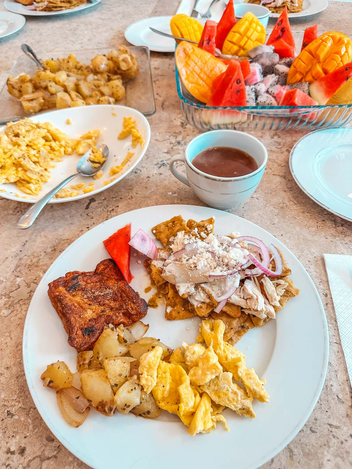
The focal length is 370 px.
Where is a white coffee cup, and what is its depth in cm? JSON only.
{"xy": [218, 184], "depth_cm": 38.0}
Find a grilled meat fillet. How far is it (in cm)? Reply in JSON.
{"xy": [95, 303], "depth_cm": 33.7}
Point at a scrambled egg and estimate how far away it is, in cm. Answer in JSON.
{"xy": [201, 380], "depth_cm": 29.4}
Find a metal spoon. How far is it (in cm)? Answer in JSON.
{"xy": [194, 42], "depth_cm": 57.5}
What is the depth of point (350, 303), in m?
0.36
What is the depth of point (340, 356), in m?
0.33
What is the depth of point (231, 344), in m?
0.33
